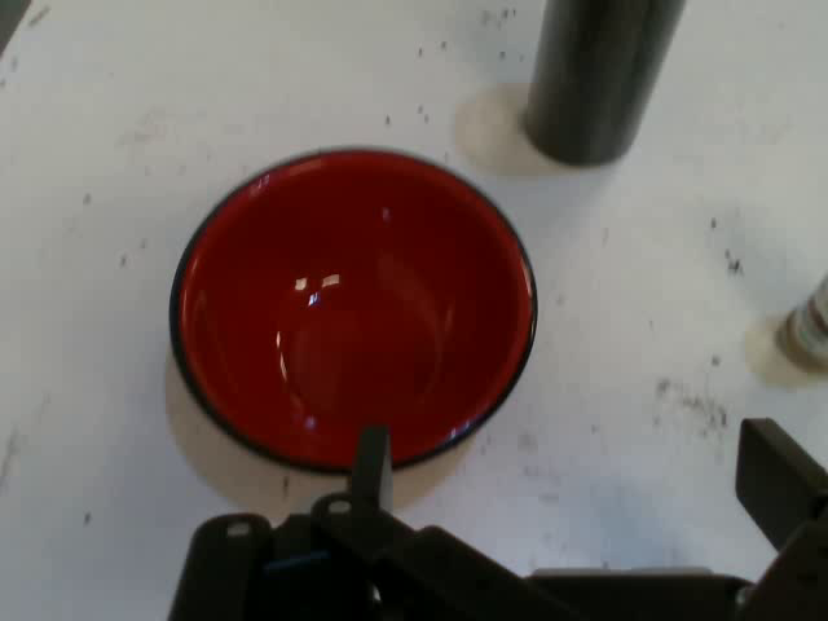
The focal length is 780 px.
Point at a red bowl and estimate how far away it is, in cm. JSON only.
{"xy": [351, 303], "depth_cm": 39.9}
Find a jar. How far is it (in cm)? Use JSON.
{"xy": [598, 78], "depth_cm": 38.1}
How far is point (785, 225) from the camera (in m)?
0.42
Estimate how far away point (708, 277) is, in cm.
40.8
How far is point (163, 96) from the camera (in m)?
0.47
